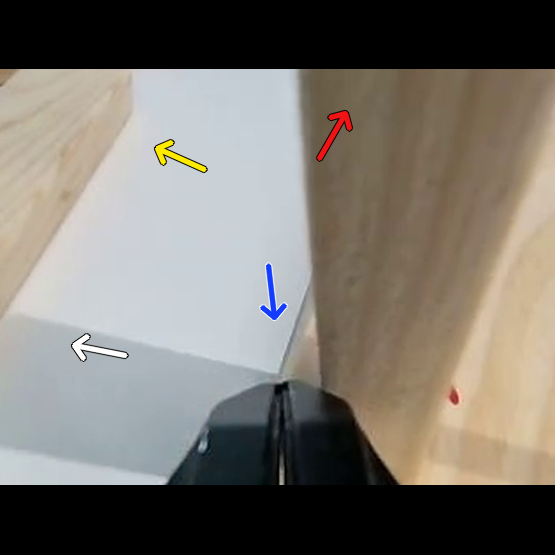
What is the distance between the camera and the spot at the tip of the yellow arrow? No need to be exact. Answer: The spot at the tip of the yellow arrow sits about 23 cm away.
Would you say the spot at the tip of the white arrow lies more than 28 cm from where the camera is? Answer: no
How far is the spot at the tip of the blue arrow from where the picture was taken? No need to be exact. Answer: 17 cm from the camera.
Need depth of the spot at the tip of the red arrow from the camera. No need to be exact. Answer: The spot at the tip of the red arrow sits about 7 cm away.
